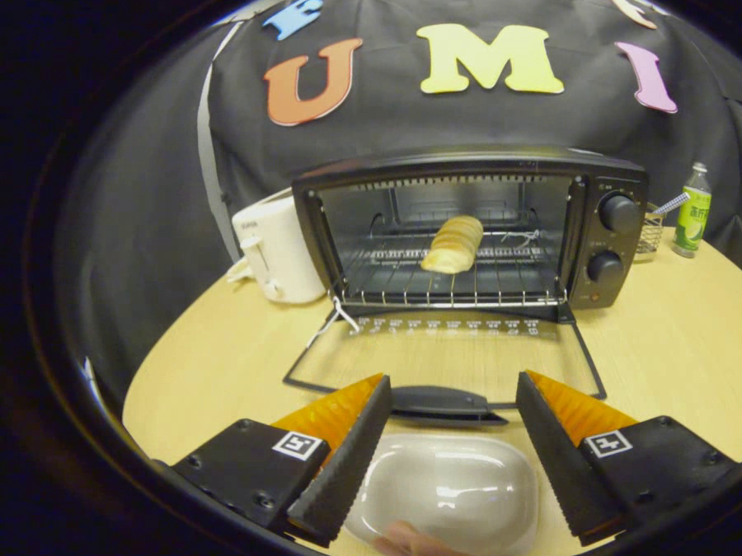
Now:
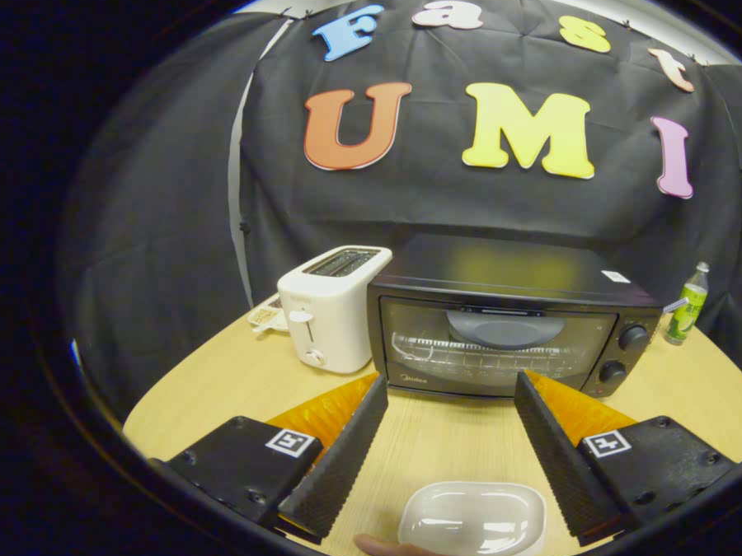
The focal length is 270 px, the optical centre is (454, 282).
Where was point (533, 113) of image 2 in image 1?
[488, 42]
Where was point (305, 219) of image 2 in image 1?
[278, 175]
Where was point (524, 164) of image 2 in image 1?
[487, 85]
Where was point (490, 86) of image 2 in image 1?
[440, 27]
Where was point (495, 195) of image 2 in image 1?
[461, 117]
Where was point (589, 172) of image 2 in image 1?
[558, 87]
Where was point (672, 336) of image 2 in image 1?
[680, 246]
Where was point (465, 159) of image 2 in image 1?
[424, 88]
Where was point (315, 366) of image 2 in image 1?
[276, 300]
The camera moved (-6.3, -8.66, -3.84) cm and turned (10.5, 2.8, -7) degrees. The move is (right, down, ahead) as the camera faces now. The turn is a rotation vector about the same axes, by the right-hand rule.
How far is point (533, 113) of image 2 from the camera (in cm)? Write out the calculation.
Same point in image 1: (488, 42)
Lens distortion: too large to triangulate
Depth ≈ 55.2 cm
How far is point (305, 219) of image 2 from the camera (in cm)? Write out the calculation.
Same point in image 1: (278, 175)
Lens distortion: too large to triangulate
Depth ≈ 61.6 cm
